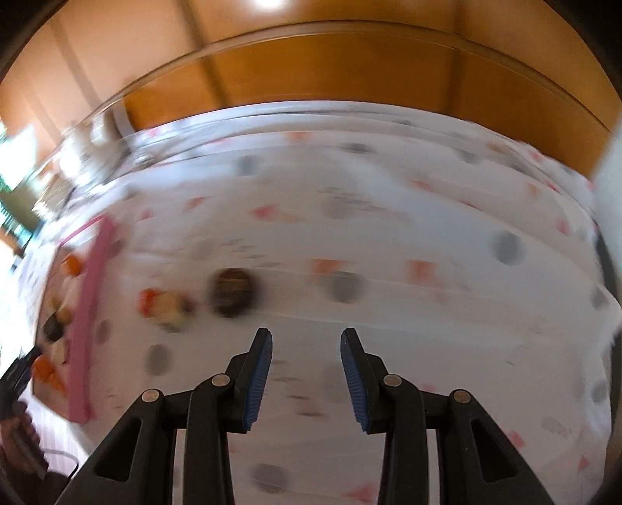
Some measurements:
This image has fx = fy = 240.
### What's the grasp width for the dark round fruit located at column 234, row 290?
1) 39mm 2) 25mm 3) 16mm
1

### From where this photo was taken, how far away is the dark round fruit located at column 234, row 290?
1) 663mm 2) 188mm 3) 353mm 4) 100mm
2

